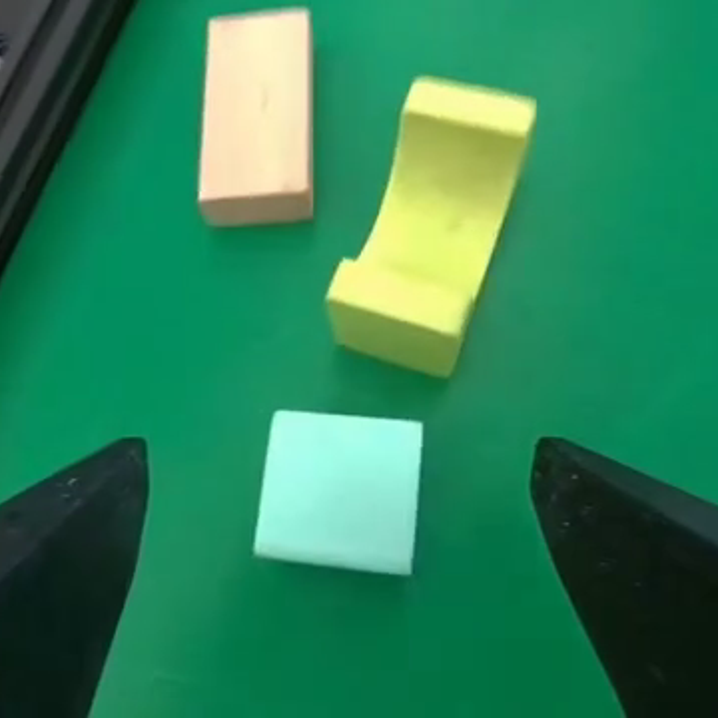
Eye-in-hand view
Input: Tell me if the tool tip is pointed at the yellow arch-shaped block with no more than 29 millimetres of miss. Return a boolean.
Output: False
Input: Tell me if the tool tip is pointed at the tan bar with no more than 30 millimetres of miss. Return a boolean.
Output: False
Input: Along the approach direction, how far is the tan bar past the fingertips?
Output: 90 millimetres
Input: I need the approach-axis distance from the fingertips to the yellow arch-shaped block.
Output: 57 millimetres
